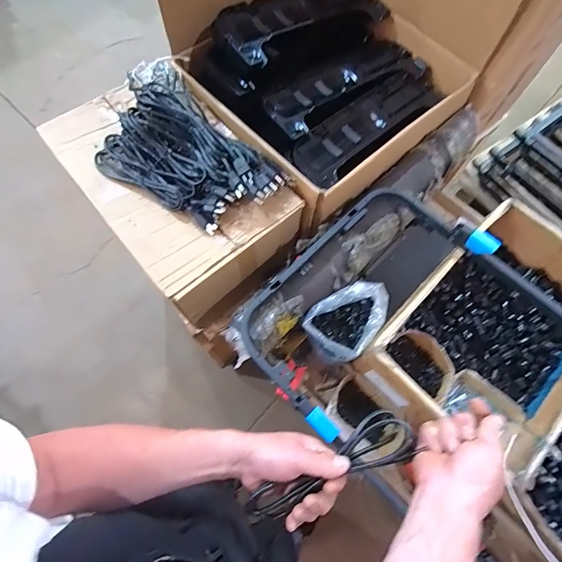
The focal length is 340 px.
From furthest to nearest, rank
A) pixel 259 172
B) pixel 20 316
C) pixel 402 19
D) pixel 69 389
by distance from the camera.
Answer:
pixel 20 316
pixel 69 389
pixel 402 19
pixel 259 172

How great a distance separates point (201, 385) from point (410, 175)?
3.600 ft

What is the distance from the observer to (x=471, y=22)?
0.812 meters

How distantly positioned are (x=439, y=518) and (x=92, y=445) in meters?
0.400

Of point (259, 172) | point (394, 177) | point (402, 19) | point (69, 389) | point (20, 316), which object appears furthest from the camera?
point (20, 316)

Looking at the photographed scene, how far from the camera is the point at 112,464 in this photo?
40.6 cm

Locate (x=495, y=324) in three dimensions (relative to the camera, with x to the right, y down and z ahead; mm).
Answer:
(532, 108, 837)

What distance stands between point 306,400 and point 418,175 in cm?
59.1

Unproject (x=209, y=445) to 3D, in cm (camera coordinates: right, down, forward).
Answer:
(-9.2, 21.2, 43.4)

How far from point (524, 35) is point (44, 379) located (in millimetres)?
1922

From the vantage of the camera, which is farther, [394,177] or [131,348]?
[131,348]

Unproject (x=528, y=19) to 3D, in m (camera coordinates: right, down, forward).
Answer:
(0.527, -0.556, 0.718)

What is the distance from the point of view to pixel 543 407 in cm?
68.4

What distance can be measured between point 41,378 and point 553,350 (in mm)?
1770

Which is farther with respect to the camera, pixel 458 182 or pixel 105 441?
pixel 458 182

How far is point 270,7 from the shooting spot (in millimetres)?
819

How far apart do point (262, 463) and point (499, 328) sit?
703 mm

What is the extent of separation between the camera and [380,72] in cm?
91.5

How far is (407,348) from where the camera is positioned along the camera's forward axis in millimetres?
817

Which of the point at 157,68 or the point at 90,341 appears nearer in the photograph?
the point at 157,68

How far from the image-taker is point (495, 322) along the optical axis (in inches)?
33.12

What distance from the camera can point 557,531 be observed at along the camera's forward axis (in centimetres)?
66.4

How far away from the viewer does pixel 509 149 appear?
63.07 inches
